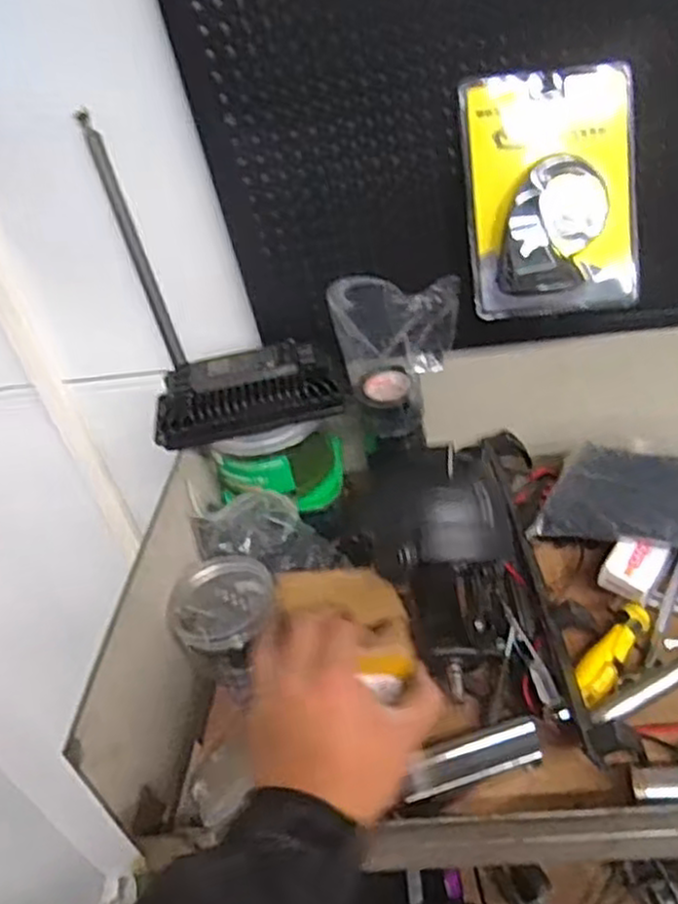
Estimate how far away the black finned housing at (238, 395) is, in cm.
67.2
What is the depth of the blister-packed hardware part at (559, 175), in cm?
59.0
